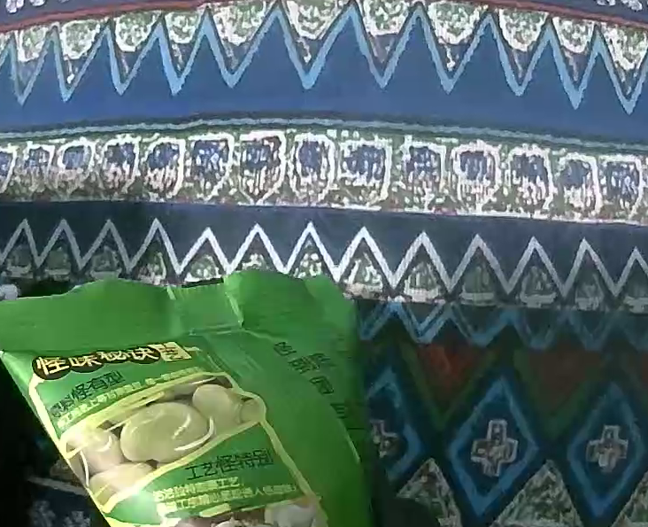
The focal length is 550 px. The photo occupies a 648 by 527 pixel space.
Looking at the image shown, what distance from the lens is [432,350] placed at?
165 mm

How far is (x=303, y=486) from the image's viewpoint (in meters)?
0.08

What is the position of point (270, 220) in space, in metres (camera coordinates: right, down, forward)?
(-0.018, -0.014, 0.180)

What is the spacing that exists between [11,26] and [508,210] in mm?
215

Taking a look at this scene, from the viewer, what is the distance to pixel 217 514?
0.243 ft

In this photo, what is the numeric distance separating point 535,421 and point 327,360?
0.288 ft

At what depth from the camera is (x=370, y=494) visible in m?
0.09

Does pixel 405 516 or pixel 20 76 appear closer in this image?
pixel 405 516

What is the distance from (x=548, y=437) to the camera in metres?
0.15

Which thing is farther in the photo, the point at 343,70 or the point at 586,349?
the point at 343,70

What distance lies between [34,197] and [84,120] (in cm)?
3.5

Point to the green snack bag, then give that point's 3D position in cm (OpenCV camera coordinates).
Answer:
[218,472], at (-1.6, 3.1, 7.7)

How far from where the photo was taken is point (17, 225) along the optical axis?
0.19 m

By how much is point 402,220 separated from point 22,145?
15.0 cm

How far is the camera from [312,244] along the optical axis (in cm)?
17.7

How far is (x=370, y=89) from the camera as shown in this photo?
0.598ft

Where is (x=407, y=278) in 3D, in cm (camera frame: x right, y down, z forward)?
(2.6, 0.4, 17.2)

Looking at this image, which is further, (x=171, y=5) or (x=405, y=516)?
(x=171, y=5)
